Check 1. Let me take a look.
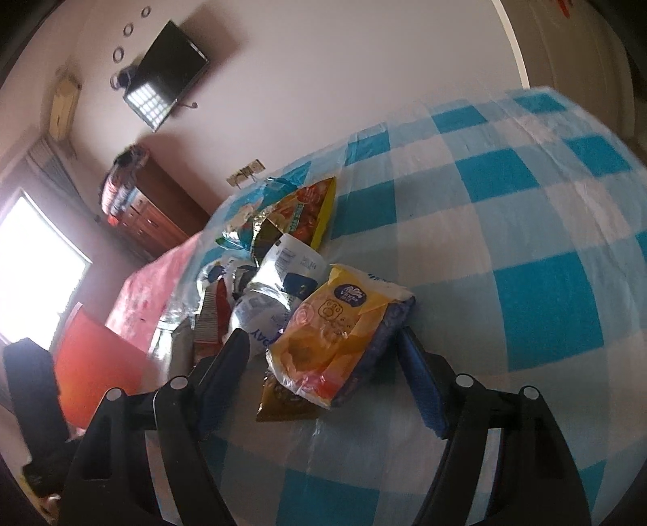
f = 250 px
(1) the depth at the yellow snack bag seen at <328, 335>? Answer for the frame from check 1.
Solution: Roughly 11.1 cm.
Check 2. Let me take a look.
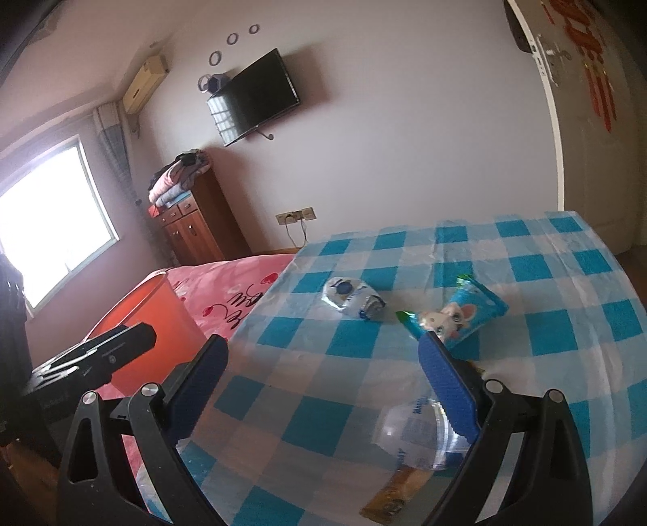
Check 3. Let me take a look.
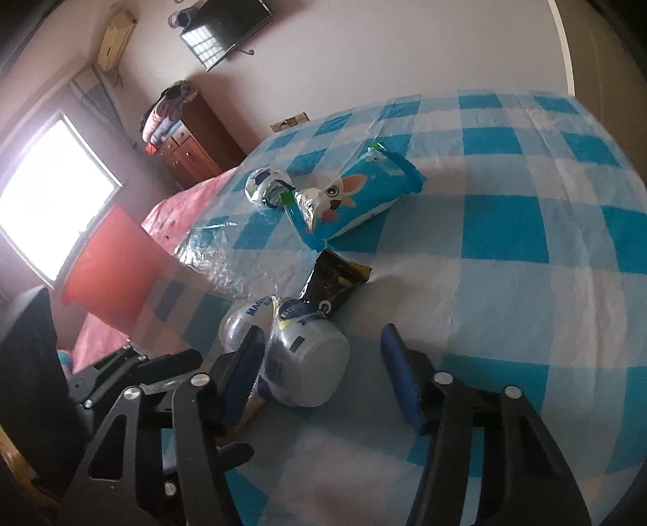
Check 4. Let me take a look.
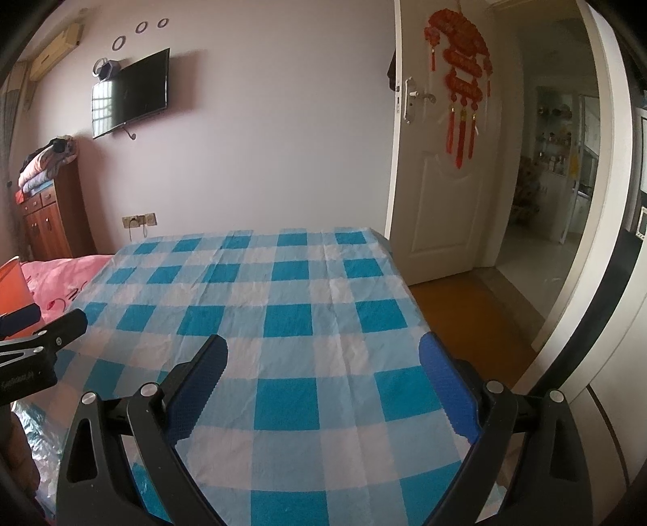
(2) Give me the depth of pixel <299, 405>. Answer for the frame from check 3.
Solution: Roughly 10.5 cm.
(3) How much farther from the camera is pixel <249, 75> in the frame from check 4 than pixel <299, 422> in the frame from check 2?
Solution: 83.2 cm.
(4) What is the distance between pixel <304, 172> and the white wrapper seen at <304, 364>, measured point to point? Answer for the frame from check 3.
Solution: Roughly 24.5 cm.
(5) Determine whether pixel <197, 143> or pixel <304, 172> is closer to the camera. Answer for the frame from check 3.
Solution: Pixel <304, 172>.
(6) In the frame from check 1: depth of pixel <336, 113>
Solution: Roughly 113.9 cm.
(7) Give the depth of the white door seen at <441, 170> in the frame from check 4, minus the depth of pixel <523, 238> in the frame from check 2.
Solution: 76.7 cm.
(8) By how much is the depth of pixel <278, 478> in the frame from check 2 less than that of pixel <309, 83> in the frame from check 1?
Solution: 85.1 cm.
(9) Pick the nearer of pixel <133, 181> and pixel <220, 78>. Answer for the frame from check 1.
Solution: Pixel <220, 78>.
